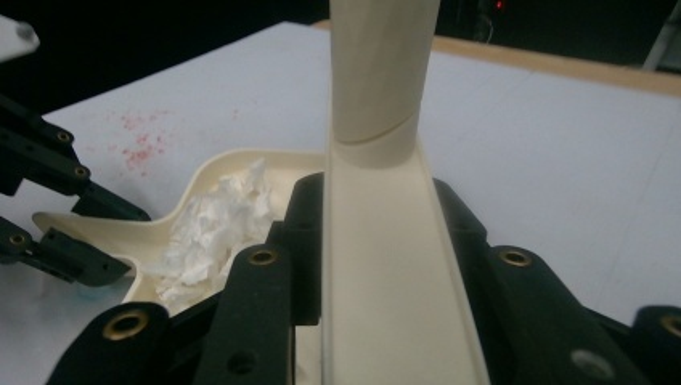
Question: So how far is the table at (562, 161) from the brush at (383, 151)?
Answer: The segment joining the table at (562, 161) and the brush at (383, 151) has a length of 20.8 centimetres.

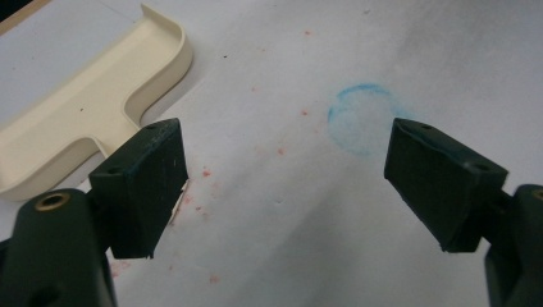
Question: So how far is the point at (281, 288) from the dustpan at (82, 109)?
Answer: The segment joining the point at (281, 288) and the dustpan at (82, 109) has a length of 20.1 centimetres.

